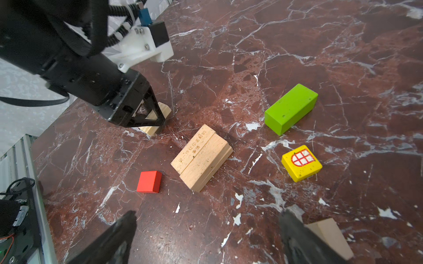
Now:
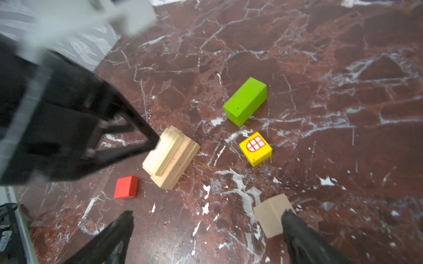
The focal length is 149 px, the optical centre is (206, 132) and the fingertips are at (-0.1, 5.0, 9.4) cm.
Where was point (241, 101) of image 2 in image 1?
[288, 109]
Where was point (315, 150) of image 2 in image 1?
[372, 174]
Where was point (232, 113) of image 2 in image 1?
[276, 120]
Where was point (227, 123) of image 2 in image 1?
[265, 130]
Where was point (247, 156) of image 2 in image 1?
[292, 170]
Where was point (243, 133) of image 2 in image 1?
[283, 143]
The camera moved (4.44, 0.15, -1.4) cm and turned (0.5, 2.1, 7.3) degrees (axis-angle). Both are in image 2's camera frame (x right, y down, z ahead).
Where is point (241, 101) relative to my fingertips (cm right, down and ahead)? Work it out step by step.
Match in image 1: (288, 109)
Lens distortion: small
Corrected for the turn = (288, 109) rotated by (-0.5, -2.1, -7.3) degrees = (278, 101)
Parallax in x = 278 − 241 = 37 px
Pixels from centre = 278 − 206 = 72 px
Depth = (focal length × move right − pixels from centre × move ahead) / parallax = (149 × 4.44 − 72 × (-1.4)) / 37 = (661.56 − (-100.8)) / 37 = 762.36 / 37 = 20.6 cm
Right of the camera ≈ 4.9 cm
Down from the camera ≈ -4.1 cm
Offset = (right, down, depth) − fingertips = (4.9, -4.1, 20.6) − (-0.1, 5.0, 9.4) = (5.0, -9.1, 11.2) cm
Between the fingers? no
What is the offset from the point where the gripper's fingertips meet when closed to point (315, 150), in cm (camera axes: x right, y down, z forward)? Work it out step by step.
Match in image 1: (372, 174)
Lens distortion: small
Corrected for the turn = (372, 174) rotated by (-0.5, -2.1, -7.3) degrees = (364, 153)
Parallax in x = 364 − 315 = 49 px
Pixels from centre = 364 − 206 = 158 px
Depth = (focal length × move right − pixels from centre × move ahead) / parallax = (149 × 4.44 − 158 × (-1.4)) / 49 = (661.56 − (-221.2)) / 49 = 882.76 / 49 = 18.0 cm
Right of the camera ≈ 13.3 cm
Down from the camera ≈ 1.9 cm
Offset = (right, down, depth) − fingertips = (13.3, 1.9, 18.0) − (-0.1, 5.0, 9.4) = (13.4, -3.1, 8.6) cm
Between the fingers? no
